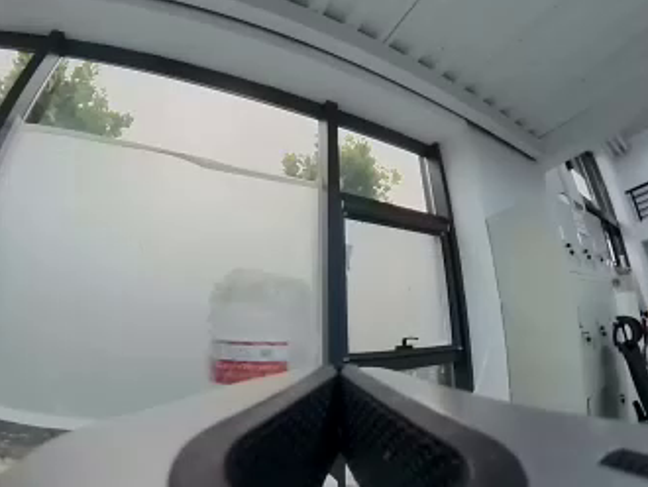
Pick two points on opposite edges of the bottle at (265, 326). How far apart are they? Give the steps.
True size ≈ 25.4 cm
Edge pixels: (209, 326), (315, 326)
Size in the image = 315 − 209 = 106 px
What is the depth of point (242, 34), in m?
1.34
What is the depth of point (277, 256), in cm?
139.5
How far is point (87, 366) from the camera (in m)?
0.89
